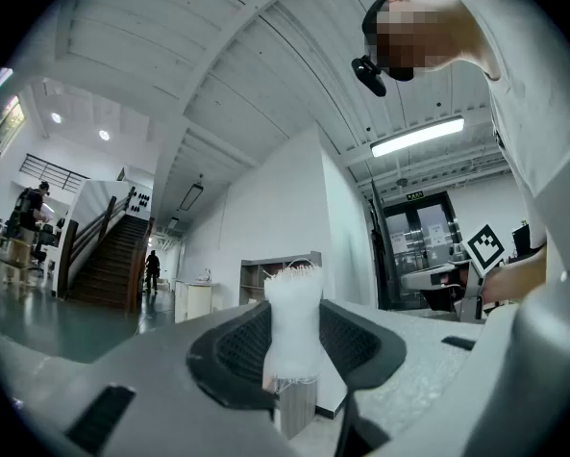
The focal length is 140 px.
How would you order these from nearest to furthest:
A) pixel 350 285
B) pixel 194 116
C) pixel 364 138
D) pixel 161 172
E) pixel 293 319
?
pixel 293 319 → pixel 350 285 → pixel 194 116 → pixel 364 138 → pixel 161 172

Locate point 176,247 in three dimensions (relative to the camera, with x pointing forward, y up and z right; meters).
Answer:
(5.157, -0.761, -4.400)

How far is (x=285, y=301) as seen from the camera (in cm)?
9.4

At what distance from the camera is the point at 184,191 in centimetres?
296.9

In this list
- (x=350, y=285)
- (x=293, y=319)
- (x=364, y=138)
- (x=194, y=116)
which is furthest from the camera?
(x=364, y=138)

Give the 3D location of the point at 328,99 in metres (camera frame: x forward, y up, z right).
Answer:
(1.302, 1.479, 0.472)

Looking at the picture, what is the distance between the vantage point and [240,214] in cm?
211.9

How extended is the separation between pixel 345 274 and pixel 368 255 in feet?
3.856

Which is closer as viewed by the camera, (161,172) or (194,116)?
(194,116)

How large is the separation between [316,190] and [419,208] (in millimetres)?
3242

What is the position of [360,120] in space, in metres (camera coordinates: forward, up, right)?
(1.495, 1.408, 0.963)

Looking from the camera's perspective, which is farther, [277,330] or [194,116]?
[194,116]

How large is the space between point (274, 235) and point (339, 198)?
78.6 centimetres

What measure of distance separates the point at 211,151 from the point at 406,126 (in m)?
2.901

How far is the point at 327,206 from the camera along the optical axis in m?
1.150

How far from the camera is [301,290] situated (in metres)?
0.094

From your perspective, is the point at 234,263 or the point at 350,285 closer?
the point at 350,285

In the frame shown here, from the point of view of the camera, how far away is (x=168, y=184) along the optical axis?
8.788 feet

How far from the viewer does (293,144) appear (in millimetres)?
1718

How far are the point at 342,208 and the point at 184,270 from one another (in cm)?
459.4

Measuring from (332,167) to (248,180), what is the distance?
134.3 centimetres

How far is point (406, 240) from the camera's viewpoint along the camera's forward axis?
9.038 feet

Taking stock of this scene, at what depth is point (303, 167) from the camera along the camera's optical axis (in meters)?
1.473
